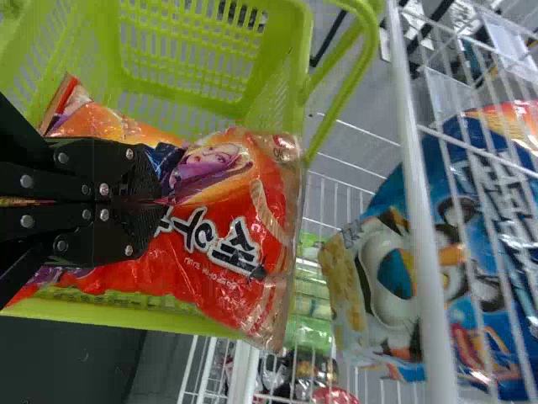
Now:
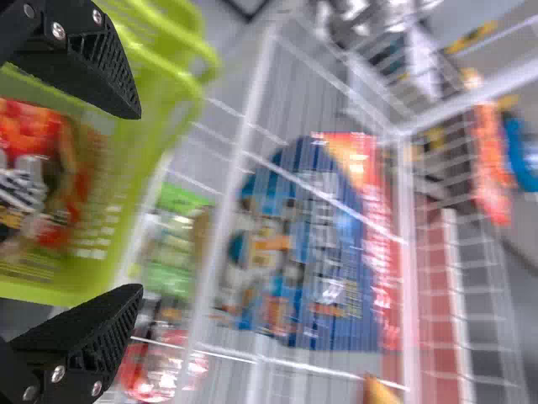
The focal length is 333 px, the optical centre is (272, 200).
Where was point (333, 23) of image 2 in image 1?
hidden
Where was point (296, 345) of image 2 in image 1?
[526, 399]
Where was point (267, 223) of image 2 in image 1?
hidden
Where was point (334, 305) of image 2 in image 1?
out of view
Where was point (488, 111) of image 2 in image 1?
out of view
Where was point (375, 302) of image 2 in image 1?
out of view
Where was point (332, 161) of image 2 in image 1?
[499, 138]
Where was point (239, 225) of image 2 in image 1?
[387, 245]
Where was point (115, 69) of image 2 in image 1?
moved
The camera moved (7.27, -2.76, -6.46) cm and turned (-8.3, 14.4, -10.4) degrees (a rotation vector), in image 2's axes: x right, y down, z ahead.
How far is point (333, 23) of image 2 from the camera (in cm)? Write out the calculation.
Same point in image 1: hidden, so can't triangulate
Estimated depth ≈ 247.4 cm
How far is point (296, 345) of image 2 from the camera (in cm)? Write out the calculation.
Same point in image 1: (526, 399)
Lens distortion: small
Corrected for the turn = (526, 399) rotated by (8.3, -14.4, 10.4) degrees = (374, 346)
Parallax in x = 374 - 296 = 78 px
Pixels from centre = 374 - 272 = 102 px
Depth = (focal length · move right - pixels from centre · move ahead) / parallax = (333 · 7.27 - 102 · (-6.46)) / 78 = (2420.91 - (-658.92)) / 78 = 3079.83 / 78 = 39.5 cm
